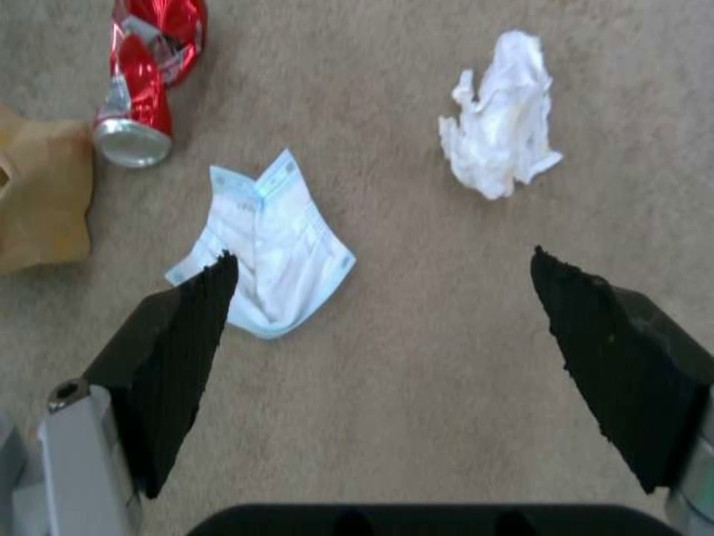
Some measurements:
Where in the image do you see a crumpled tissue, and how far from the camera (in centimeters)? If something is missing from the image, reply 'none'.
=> (501, 115), 27 cm
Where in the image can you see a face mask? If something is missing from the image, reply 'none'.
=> (268, 245)
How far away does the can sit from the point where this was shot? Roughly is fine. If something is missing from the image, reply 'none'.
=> 27 cm.
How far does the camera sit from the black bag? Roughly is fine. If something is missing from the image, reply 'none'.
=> none
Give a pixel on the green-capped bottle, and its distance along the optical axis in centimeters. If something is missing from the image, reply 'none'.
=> none
